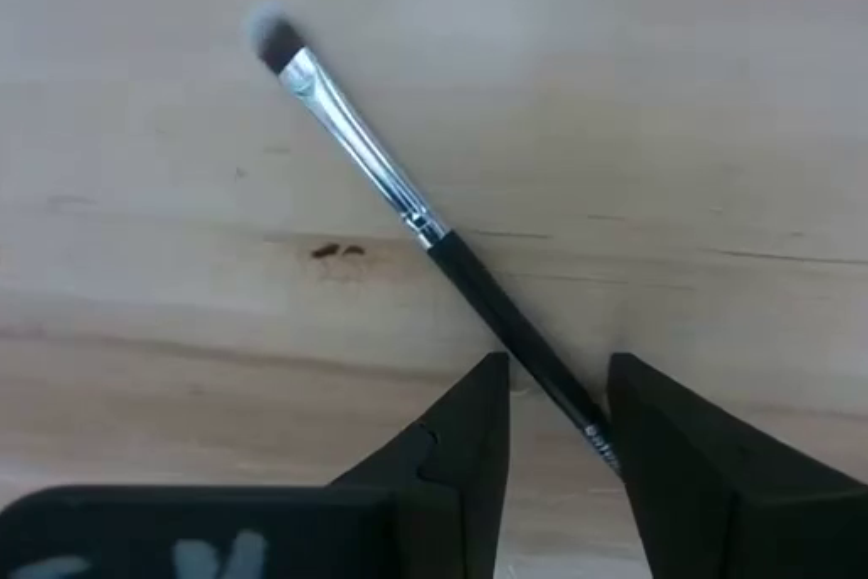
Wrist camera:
the brush at x=431, y=233 alignment move from the gripper's centerline:
2.5 centimetres left and 2.7 centimetres up
depth to the brush at x=431, y=233:
10.4 centimetres
